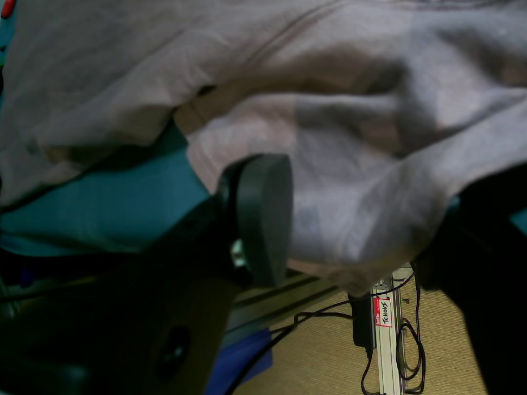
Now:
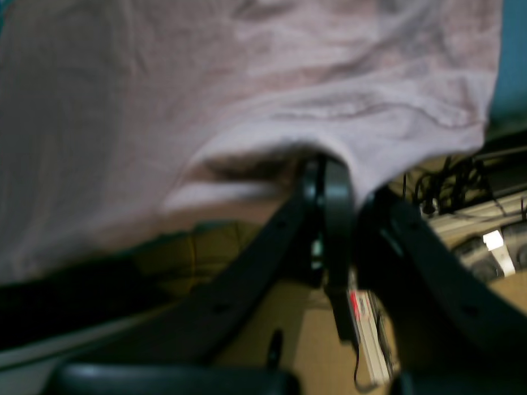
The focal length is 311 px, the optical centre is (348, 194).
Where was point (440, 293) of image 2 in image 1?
on the gripper
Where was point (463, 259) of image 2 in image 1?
hidden
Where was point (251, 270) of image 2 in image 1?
on the gripper
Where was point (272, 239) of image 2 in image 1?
on the gripper
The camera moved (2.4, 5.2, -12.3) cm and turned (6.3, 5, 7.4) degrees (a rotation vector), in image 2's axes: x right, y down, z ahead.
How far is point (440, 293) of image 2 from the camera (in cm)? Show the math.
In image 1: it moves with the camera, so can't triangulate
Depth by eye ≈ 6.0 cm
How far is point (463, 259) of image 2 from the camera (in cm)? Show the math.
In image 1: hidden, so can't triangulate
Depth by eye ≈ 85.4 cm
